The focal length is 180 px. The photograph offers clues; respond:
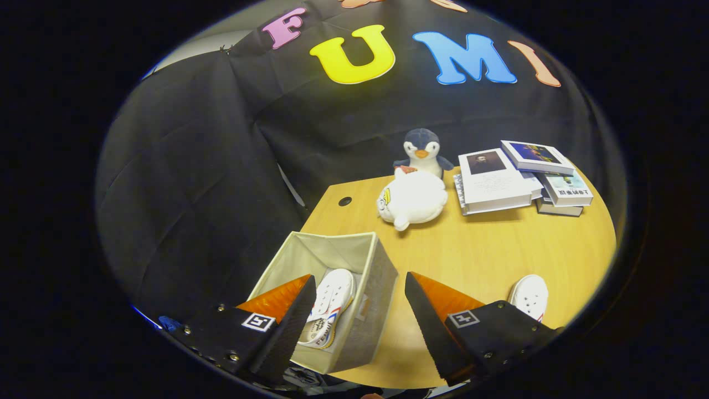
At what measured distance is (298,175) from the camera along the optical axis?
39.00 inches

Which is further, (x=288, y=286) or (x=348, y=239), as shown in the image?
(x=348, y=239)

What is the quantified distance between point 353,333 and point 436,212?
1.162 feet

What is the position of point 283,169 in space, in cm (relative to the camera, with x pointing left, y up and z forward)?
(44.5, 24.8, 99.0)

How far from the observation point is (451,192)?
501 millimetres

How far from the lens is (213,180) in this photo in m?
0.610

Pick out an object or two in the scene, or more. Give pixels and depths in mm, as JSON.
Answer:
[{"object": "penguin plush", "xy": [422, 148], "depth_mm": 452}, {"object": "white plush toy", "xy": [412, 199], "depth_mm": 422}, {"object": "storage box", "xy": [358, 301], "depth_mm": 185}, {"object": "wooden bench", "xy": [498, 249], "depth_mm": 299}]

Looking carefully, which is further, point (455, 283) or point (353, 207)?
point (353, 207)

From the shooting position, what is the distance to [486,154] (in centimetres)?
46.9

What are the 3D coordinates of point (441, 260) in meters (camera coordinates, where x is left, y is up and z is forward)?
(-0.181, -0.135, 0.354)

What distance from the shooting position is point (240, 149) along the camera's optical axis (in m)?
0.720

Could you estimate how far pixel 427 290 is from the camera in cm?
10.7

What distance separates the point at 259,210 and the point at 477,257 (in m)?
0.927

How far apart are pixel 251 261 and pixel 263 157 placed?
24.55 inches

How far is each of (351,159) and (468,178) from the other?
552 millimetres

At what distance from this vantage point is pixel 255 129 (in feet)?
2.548

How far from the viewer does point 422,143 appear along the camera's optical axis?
448 millimetres

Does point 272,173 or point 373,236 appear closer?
point 373,236
